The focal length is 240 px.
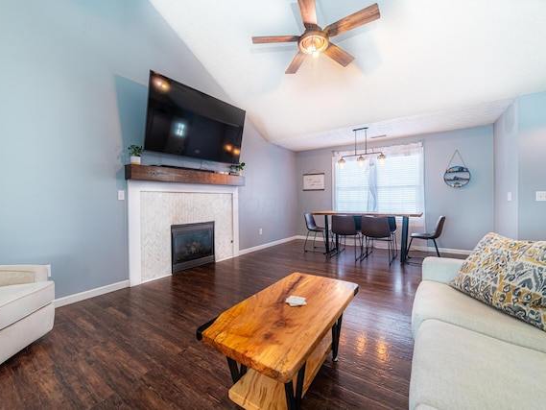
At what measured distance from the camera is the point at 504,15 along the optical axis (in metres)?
2.43

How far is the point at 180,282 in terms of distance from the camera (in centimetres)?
308

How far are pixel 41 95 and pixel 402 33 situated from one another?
3967mm

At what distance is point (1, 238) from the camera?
2097 millimetres

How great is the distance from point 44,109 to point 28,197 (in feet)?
2.90

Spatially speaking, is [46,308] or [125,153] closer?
[46,308]

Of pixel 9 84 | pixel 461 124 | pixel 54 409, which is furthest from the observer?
pixel 461 124

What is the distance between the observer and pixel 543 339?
3.56ft

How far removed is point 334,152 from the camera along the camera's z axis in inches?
233

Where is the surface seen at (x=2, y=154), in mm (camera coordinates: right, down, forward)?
(-2454, -461, 2101)

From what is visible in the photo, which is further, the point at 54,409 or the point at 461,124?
the point at 461,124

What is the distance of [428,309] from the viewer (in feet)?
4.52

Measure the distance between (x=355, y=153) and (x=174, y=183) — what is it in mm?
4118

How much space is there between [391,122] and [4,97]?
4950 mm

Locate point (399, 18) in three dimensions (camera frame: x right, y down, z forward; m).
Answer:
(1.42, -2.09, 2.68)

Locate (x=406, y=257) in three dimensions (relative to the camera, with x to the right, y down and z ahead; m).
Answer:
(2.24, 0.89, 4.02)

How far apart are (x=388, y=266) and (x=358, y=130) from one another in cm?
255

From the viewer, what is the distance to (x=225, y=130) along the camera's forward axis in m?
3.97

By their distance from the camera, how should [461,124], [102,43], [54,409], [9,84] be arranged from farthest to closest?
[461,124]
[102,43]
[9,84]
[54,409]

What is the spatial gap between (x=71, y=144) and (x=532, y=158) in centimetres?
547

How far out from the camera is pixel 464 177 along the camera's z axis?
177 inches

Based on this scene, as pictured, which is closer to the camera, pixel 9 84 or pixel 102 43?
pixel 9 84

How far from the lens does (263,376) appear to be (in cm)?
130
